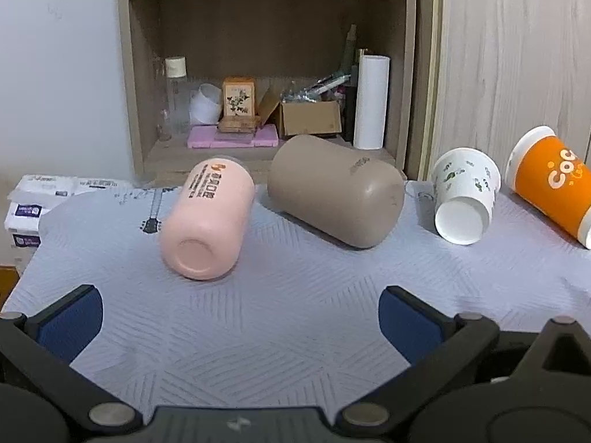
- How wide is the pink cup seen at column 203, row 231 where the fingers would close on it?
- 5.6 cm
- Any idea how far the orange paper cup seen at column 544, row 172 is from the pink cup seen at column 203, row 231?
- 35.7 cm
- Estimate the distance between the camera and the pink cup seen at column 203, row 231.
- 29.6 cm
